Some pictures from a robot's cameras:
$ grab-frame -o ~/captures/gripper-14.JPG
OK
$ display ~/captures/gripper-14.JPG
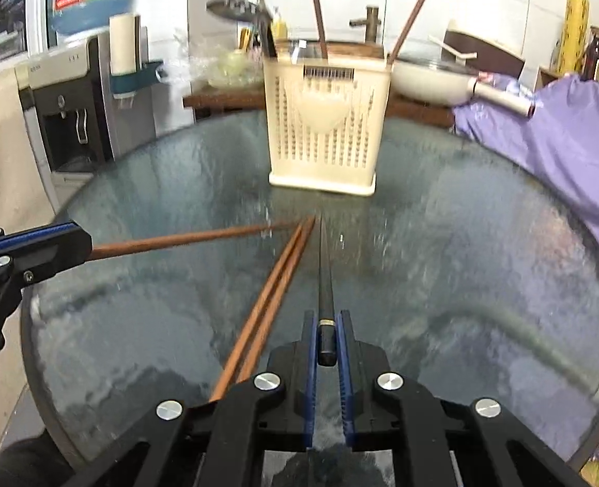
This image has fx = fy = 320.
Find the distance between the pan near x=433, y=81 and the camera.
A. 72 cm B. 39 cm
A
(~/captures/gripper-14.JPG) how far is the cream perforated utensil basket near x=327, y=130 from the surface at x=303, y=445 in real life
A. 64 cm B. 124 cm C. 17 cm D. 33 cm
D
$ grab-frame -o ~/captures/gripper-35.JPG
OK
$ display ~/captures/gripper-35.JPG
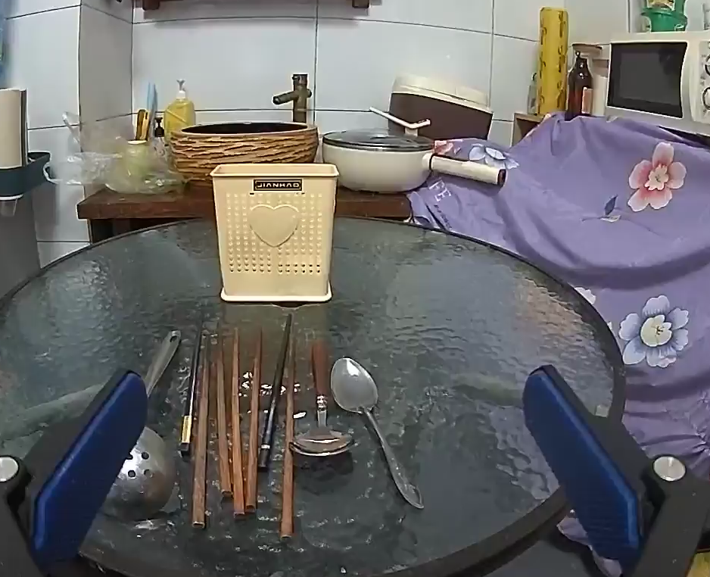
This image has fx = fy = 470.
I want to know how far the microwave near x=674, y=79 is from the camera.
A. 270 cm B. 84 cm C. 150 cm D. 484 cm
B
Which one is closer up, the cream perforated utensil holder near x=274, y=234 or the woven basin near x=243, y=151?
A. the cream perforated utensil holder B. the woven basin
A
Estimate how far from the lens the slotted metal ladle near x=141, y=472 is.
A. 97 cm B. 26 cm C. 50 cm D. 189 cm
B
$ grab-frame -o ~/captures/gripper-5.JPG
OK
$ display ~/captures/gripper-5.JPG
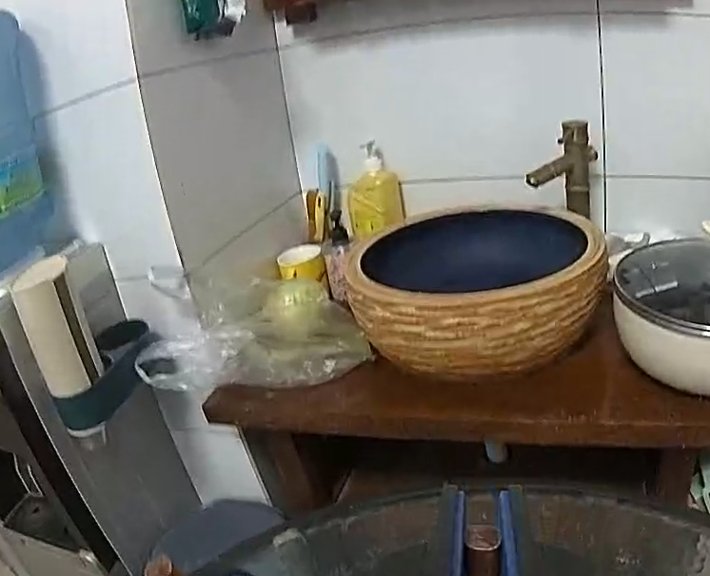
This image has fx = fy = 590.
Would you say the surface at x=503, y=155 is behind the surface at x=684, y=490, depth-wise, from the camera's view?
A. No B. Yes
B
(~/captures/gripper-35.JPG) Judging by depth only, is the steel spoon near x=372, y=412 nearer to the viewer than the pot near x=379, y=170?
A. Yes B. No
A
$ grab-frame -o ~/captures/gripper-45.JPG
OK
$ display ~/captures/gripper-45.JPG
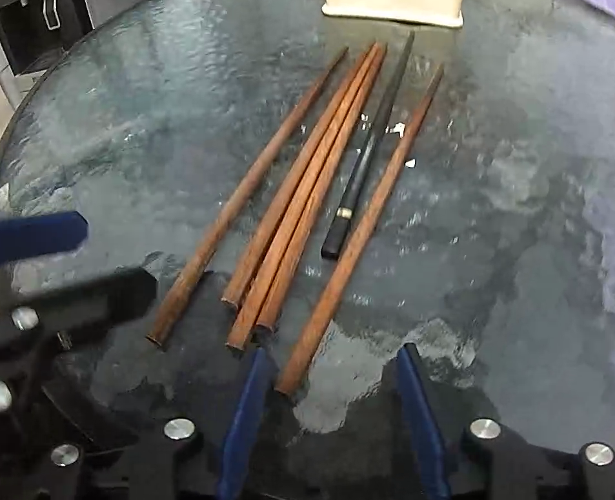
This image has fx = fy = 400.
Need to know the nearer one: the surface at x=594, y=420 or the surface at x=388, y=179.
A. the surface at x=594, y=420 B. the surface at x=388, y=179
A
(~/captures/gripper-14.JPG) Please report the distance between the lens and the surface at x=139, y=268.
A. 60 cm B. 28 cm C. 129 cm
B
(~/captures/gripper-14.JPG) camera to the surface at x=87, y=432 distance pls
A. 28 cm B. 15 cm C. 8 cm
B
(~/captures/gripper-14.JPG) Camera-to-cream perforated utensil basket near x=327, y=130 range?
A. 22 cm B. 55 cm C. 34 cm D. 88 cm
C
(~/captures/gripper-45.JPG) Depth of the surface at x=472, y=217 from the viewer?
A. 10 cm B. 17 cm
B
